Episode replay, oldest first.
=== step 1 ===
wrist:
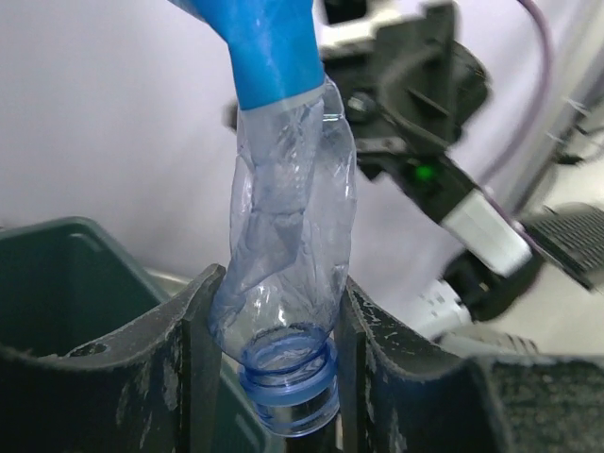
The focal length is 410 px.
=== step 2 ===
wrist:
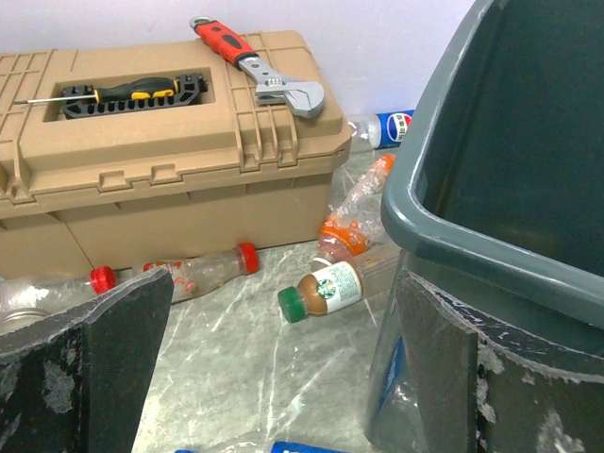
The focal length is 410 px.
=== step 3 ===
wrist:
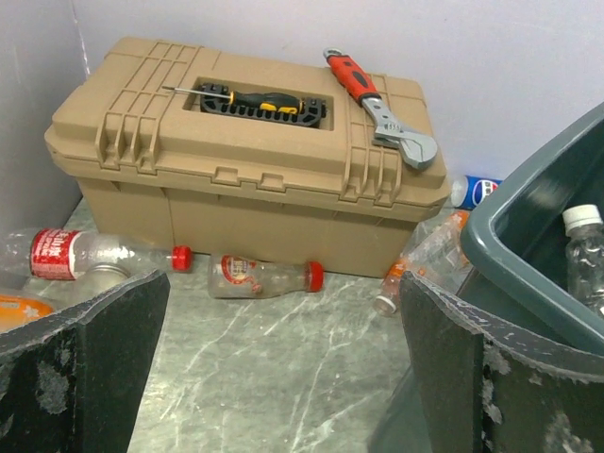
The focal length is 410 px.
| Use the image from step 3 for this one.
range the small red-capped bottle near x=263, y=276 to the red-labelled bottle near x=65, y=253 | 24.3 centimetres |
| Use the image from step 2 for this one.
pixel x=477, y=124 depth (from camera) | 40.6 centimetres |
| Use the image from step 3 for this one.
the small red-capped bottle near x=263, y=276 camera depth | 51.9 centimetres |
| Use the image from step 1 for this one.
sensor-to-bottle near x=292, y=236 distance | 11.4 centimetres |
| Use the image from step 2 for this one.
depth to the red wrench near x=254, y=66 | 44.6 centimetres |
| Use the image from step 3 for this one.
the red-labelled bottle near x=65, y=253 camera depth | 48.9 centimetres |
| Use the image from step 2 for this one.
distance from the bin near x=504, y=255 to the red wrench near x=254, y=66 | 38.3 centimetres |
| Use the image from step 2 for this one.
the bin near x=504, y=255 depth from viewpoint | 13.2 centimetres |
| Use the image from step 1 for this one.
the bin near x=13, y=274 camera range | 38.6 centimetres |
